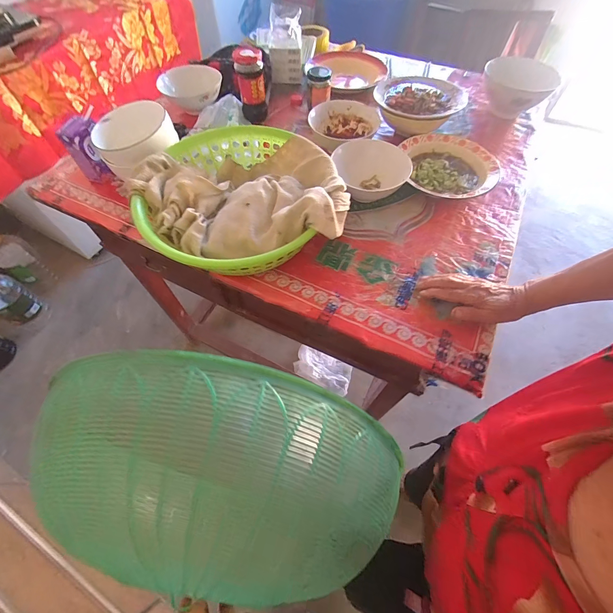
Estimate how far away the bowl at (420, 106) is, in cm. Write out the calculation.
Opposite edges: (375, 102), (468, 96)
Actual span ≈ 21.9 cm
Span in pixels = √((468 - 375)² + (102 - 96)²) = 93 px
Focal length ≈ 300 px
Distance = focal length · actual span / span in pixels = 300 · 21.9 / 93 = 70.6 cm
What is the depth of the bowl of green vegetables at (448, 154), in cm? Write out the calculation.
Opposite edges: (402, 150), (499, 162)
Actual span ≈ 20.9 cm
Span in pixels = √((499 - 402)² + (162 - 150)²) = 98 px
Distance = focal length · actual span / span in pixels = 300 · 20.9 / 98 = 64.0 cm
